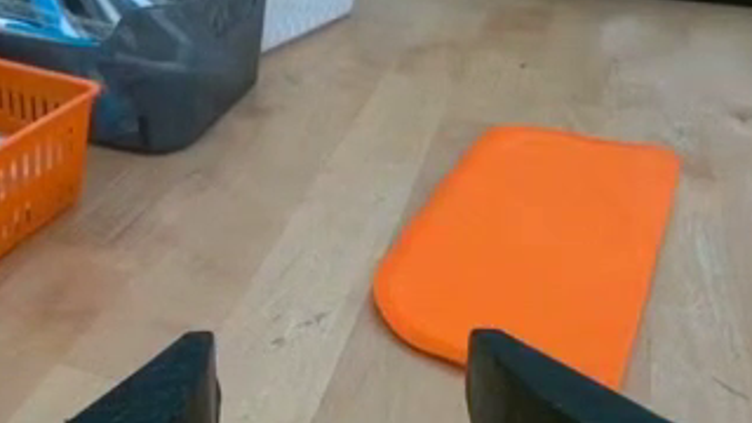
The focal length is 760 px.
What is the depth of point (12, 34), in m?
0.399
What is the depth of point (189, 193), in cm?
36.6
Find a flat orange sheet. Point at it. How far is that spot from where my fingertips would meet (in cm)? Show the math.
Where the fingertips would meet: at (337, 356), depth: about 11.0 cm
Flat orange sheet: at (539, 240), depth: about 32.8 cm
Forward = object depth - fingertip depth = 32.8 - 11.0 = 21.8 cm
Right of the fingertips: about 10.7 cm
Down from the fingertips: about -1.2 cm
Distance = sqrt(forward^2 + right^2 + down^2) = sqrt(21.8^2 + 10.7^2 + (-1.2)^2) = 24.3 cm
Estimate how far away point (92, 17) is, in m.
0.477
